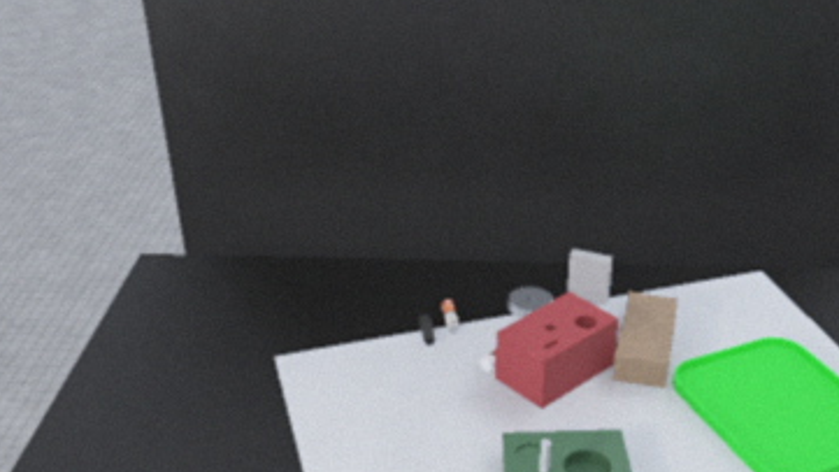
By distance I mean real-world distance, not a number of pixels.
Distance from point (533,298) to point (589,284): 0.06 m
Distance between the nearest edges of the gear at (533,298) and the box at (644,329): 0.07 m
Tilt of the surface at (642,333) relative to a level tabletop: 0 degrees
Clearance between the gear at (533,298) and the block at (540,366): 0.04 m
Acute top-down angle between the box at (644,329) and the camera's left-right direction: 74 degrees
